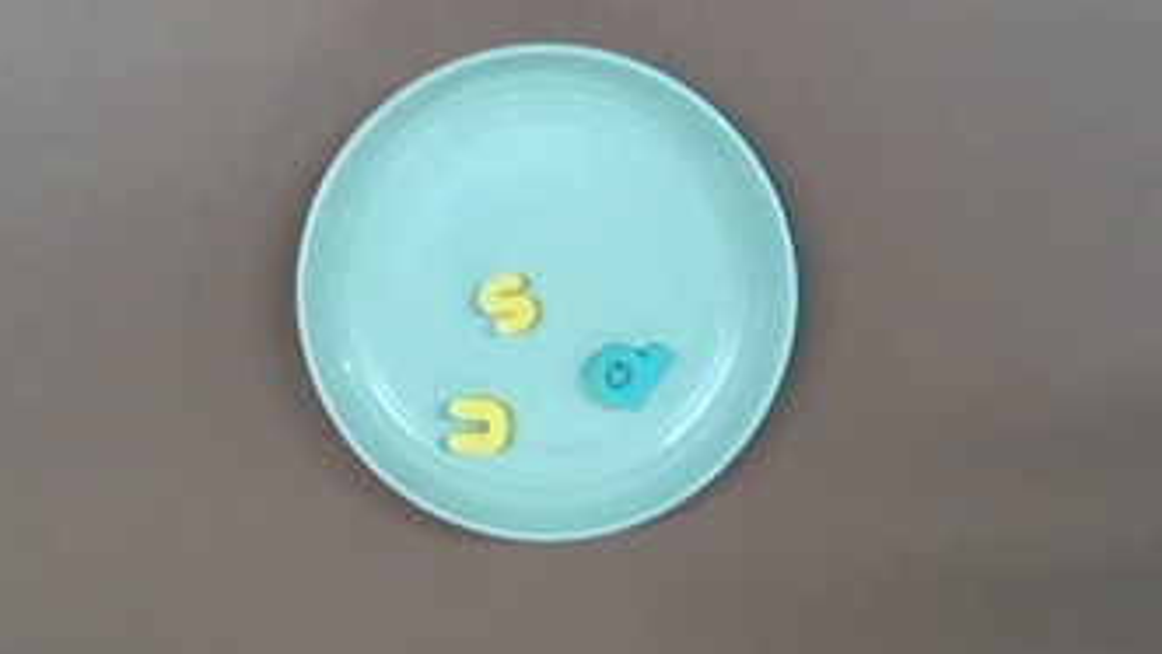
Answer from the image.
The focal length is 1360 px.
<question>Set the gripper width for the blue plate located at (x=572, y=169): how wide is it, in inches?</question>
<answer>approx. 7.8 inches</answer>
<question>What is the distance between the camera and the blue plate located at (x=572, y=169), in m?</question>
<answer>approx. 0.554 meters</answer>
